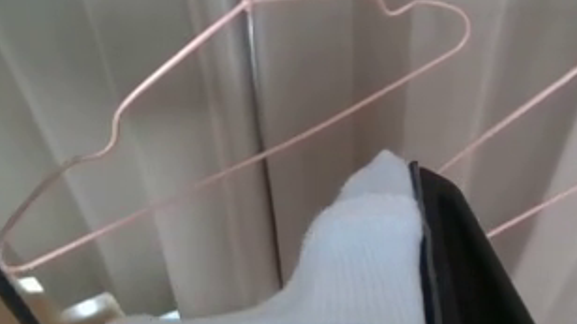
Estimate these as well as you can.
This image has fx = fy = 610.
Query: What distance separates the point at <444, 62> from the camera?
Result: 71.9 centimeters
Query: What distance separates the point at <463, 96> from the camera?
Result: 75.1 centimeters
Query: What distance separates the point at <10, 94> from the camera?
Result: 103.8 centimeters
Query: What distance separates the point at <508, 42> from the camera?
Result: 67.7 centimeters
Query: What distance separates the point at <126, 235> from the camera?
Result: 123.6 centimeters
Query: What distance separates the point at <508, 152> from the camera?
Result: 78.5 centimeters
